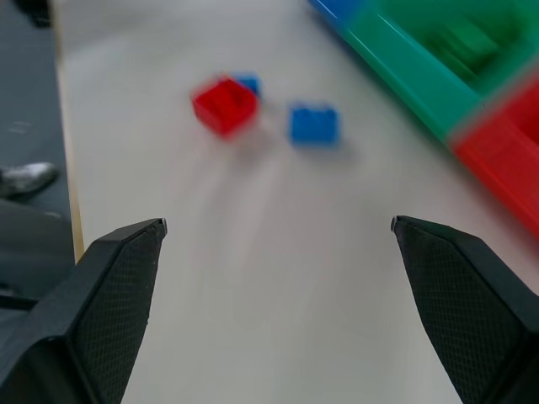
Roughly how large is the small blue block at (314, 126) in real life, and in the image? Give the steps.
Physical size ≈ 3.2 cm
Edges: (290, 125), (338, 127)
Size in pixels = sqrt((338 - 290)^2 + (127 - 125)^2) = 48 px
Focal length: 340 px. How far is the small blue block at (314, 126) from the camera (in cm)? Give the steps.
Distance = focal length * physical size / size in pixels = 340 * 3.2 / 48 = 22.7 cm
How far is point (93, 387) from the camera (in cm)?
6.0
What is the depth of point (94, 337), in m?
0.060
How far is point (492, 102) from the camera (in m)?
0.173
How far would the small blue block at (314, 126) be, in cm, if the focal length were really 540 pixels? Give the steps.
Distance = focal length * physical size / size in pixels = 540 * 3.2 / 48 = 36.0 cm
